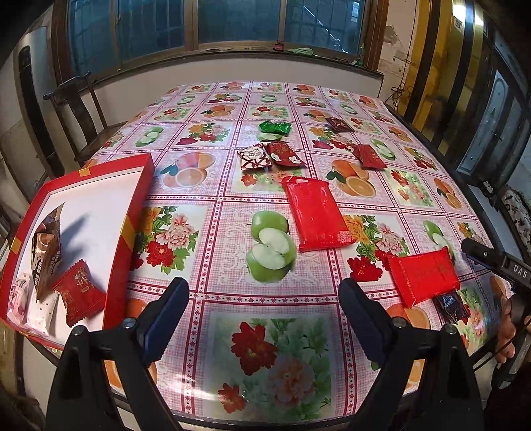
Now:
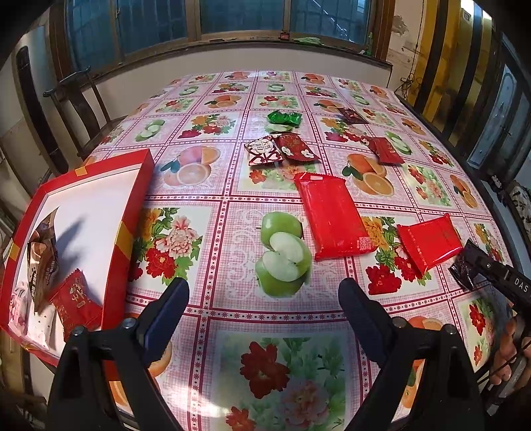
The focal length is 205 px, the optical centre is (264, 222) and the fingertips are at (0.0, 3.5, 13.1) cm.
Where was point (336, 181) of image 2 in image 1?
[320, 184]
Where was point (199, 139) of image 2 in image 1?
[195, 146]
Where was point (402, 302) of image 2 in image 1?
[383, 290]
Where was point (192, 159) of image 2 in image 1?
[190, 164]
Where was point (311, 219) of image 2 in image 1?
[296, 216]
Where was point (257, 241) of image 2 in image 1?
[247, 235]
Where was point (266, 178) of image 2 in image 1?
[257, 181]
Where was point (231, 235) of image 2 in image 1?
[224, 230]
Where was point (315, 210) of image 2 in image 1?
[300, 209]
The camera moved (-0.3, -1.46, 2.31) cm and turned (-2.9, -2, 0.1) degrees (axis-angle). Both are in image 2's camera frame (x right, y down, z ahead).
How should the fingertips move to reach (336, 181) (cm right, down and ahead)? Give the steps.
Same point in image 1: (320, 184)
Lens distortion: small
Corrected for the turn = (320, 184) rotated by (2.9, 2, -0.1) degrees = (328, 173)
Disparity in x = 328 − 336 = -8 px, too small to triangulate
Depth ≈ 21.6 cm
Right of the camera ≈ 8.1 cm
Down from the camera ≈ -4.6 cm
From the fingertips = (right, down, depth) − fingertips = (8.1, -4.6, 21.6) − (0.0, 3.5, 13.1) = (8.1, -8.1, 8.5) cm
If I closed now, would that point be between the fingertips? no
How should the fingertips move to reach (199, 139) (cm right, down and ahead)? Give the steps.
Same point in image 1: (195, 146)
Lens distortion: small
Corrected for the turn = (195, 146) rotated by (2.9, 2, -0.1) degrees = (201, 135)
Disparity in y = 135 − 139 = -4 px, too small to triangulate
Depth ≈ 29.5 cm
Right of the camera ≈ -10.4 cm
Down from the camera ≈ -13.3 cm
From the fingertips = (right, down, depth) − fingertips = (-10.4, -13.3, 29.5) − (0.0, 3.5, 13.1) = (-10.4, -16.8, 16.4) cm
If I closed now, would that point be between the fingertips? no
